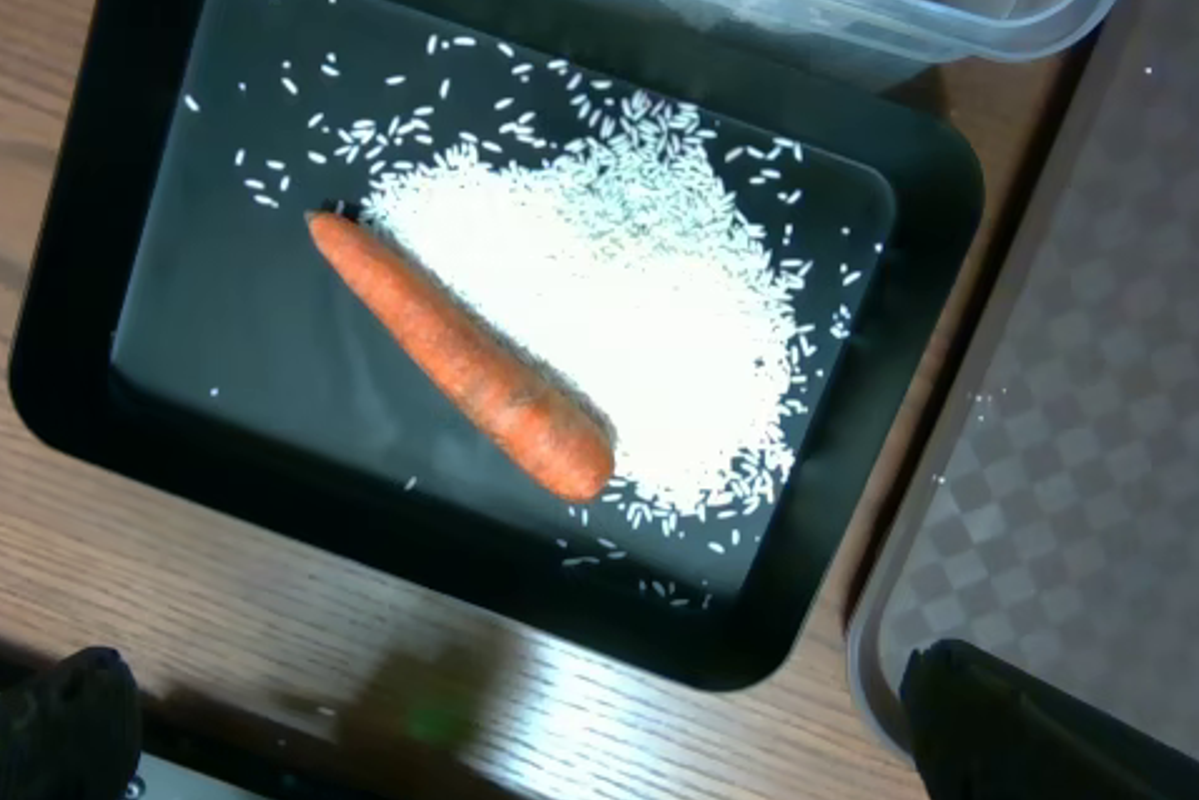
- To shove the black tray @ (184, 359) toward the middle of the image, which side of it do you press on, left or right?
= left
- Stitching this image onto the right end of a panorama, would the black tray @ (184, 359) sit nearer the stitch line than the far edge?
= yes
